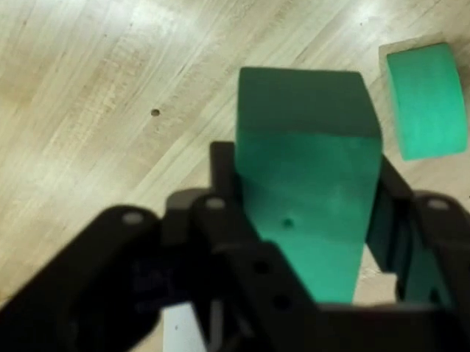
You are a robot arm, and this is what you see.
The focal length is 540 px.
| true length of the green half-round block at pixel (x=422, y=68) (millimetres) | 70 |
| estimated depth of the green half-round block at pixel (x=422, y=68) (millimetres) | 325 |
